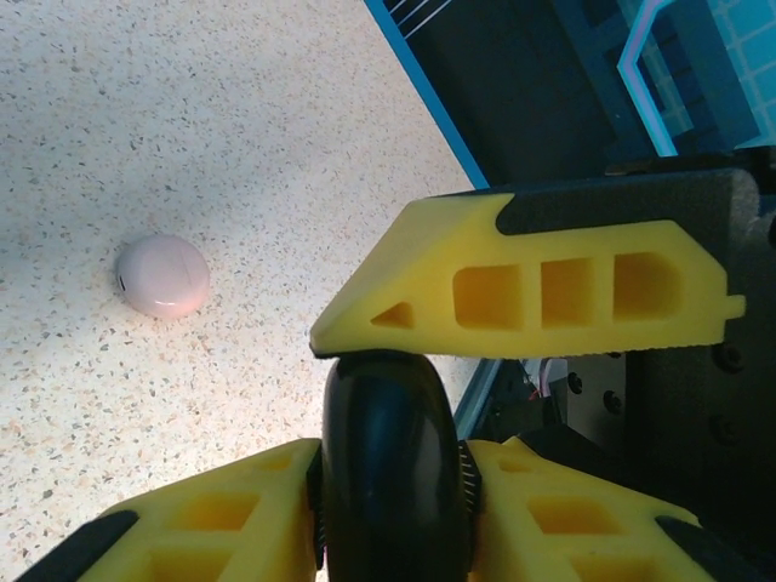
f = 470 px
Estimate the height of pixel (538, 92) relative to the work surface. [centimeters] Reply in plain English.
Its height is 11.0 centimeters.
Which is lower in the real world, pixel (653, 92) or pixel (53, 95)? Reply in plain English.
It's pixel (53, 95).
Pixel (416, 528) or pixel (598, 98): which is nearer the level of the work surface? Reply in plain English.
Pixel (598, 98) is lower.
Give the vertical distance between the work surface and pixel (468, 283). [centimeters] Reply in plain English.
It's 22.9 centimeters up.
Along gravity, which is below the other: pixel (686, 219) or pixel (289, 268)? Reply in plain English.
It's pixel (289, 268).
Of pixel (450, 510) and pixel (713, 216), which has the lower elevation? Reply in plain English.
It's pixel (450, 510).
